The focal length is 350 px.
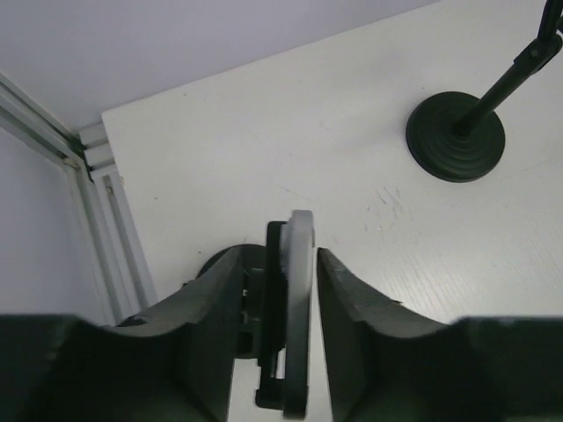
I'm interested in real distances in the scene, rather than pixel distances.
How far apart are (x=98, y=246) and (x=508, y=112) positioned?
1.691 ft

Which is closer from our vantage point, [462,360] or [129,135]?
[462,360]

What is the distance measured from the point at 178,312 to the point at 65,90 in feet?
1.258

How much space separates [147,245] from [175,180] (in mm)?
78

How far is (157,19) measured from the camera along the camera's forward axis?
0.332 m

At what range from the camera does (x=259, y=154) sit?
39.6 centimetres

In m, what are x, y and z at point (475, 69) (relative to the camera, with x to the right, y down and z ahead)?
(0.244, -0.187, 0.434)

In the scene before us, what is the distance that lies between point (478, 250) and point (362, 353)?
14.42 inches

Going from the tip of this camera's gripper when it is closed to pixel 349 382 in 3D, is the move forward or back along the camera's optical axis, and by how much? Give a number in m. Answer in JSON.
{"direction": "back", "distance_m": 0.074}

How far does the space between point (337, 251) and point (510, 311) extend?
0.622ft

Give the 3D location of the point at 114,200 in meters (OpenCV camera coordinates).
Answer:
(-0.196, -0.019, 0.398)

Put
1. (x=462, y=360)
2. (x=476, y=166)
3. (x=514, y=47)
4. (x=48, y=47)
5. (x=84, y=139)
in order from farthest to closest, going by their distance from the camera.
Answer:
(x=514, y=47)
(x=84, y=139)
(x=476, y=166)
(x=48, y=47)
(x=462, y=360)

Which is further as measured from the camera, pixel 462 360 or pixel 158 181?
pixel 158 181

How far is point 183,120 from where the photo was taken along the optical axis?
406 mm

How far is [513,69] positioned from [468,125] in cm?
8.4

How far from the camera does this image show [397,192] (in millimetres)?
387

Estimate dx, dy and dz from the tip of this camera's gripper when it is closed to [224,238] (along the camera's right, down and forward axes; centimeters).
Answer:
(-6.1, 0.6, 22.0)

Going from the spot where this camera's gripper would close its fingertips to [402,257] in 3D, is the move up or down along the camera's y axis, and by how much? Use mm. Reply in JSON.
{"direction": "down", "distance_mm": 26}

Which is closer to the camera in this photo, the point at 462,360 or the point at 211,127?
the point at 462,360

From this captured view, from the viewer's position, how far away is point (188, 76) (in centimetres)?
41.1

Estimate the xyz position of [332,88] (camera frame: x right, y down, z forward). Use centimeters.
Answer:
(6.0, -15.7, 42.2)

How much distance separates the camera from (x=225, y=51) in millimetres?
401

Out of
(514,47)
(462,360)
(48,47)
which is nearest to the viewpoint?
(462,360)

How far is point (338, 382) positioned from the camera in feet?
0.307

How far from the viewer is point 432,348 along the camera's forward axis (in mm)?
41

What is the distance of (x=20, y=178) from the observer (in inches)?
12.87

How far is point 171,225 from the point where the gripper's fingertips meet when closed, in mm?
252
